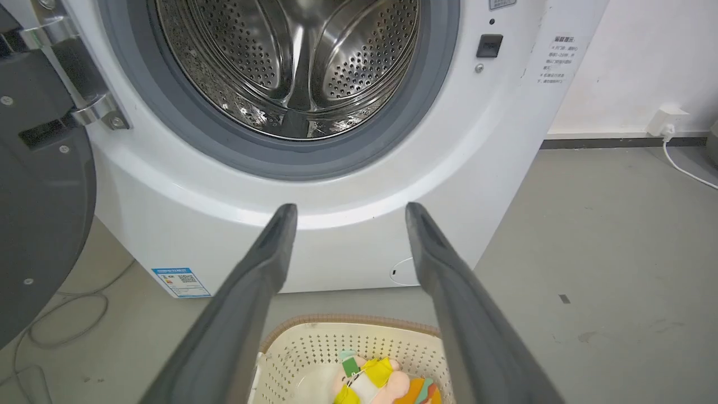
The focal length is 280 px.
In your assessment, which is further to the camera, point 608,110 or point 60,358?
point 608,110

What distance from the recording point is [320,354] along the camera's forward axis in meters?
0.462

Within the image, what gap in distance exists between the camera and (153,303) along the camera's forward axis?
57.9 centimetres

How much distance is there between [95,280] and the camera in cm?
61.9

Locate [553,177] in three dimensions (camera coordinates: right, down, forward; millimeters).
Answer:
(633, -57, 867)

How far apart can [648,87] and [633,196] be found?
38.0 centimetres

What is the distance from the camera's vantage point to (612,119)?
3.008ft

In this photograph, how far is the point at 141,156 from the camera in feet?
1.122

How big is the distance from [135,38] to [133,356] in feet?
1.847

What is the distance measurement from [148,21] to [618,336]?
90.5 centimetres

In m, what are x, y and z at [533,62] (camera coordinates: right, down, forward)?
(0.178, -0.135, 0.270)

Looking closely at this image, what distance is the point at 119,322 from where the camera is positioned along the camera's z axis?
21.57 inches

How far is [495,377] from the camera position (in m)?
0.048

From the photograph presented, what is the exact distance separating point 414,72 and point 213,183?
0.981ft

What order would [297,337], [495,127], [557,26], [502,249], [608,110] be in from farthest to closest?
[608,110]
[502,249]
[297,337]
[495,127]
[557,26]

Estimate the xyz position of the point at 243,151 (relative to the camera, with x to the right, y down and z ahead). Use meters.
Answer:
(-0.150, -0.057, 0.361)

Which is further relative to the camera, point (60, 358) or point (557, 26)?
point (60, 358)

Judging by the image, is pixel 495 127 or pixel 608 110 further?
pixel 608 110

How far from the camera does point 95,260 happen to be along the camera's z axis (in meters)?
0.657

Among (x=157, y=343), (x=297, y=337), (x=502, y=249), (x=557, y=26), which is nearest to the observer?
(x=557, y=26)

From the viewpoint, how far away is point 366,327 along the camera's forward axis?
1.323 feet

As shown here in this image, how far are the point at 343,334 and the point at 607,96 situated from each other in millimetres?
1087

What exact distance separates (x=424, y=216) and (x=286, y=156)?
1.089 ft
